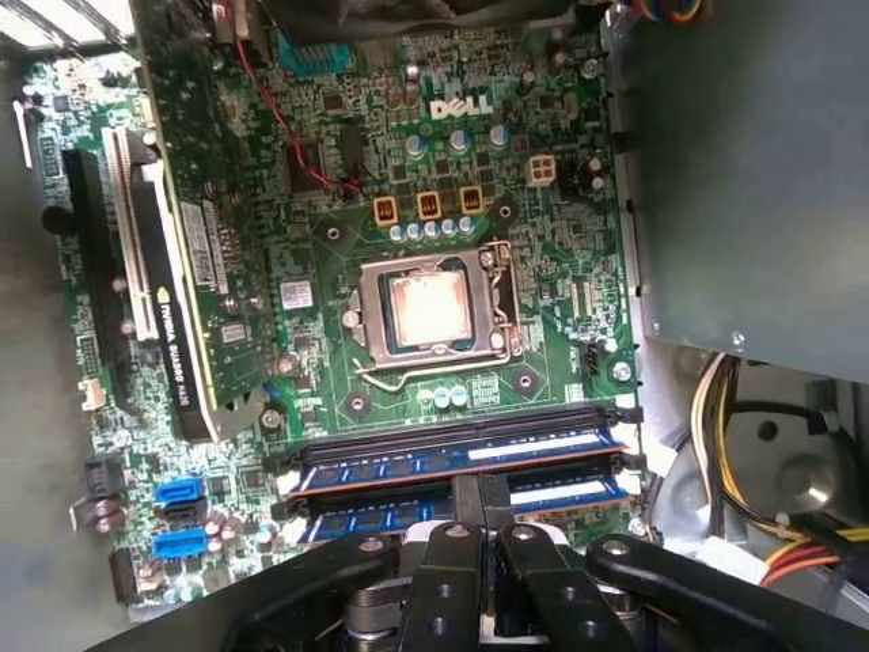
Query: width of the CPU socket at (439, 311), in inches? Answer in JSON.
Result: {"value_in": 2.0}
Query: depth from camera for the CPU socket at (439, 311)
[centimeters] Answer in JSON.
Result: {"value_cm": 23.1}
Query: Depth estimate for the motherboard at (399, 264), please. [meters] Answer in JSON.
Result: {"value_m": 0.230}
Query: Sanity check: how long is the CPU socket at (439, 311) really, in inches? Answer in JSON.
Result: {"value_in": 2.8}
